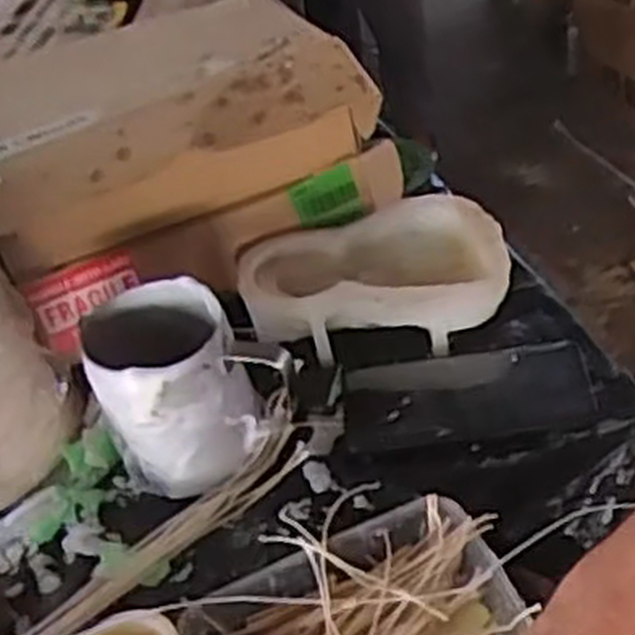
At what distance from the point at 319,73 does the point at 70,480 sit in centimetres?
30.2

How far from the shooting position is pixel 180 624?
21.26 inches

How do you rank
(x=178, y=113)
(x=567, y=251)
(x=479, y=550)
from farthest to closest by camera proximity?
(x=567, y=251), (x=178, y=113), (x=479, y=550)

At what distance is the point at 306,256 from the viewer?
28.71 inches

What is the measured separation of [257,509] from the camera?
608 millimetres

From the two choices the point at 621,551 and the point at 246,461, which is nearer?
the point at 621,551

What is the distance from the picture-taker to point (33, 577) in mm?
605

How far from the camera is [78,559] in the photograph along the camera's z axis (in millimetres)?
609

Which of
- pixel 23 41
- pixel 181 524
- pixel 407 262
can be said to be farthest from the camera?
pixel 23 41

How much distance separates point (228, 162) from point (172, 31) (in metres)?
0.172

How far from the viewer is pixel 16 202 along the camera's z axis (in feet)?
2.140

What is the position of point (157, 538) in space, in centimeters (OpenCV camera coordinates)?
(-9.2, 12.8, 59.9)

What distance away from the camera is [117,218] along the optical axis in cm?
68.4

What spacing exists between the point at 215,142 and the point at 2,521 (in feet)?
0.864

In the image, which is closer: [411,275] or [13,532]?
[13,532]

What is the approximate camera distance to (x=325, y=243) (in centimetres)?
73.5

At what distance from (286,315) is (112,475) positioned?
15.4 cm

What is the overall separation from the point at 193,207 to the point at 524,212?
130.7 centimetres

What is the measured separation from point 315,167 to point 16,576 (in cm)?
33.6

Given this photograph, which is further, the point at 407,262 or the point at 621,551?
the point at 407,262

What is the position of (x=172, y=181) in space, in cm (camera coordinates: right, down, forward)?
(-9.0, -8.5, 66.5)

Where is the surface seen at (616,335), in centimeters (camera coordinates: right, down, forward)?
(50.5, 2.9, 168.5)

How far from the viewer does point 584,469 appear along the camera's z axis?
614mm
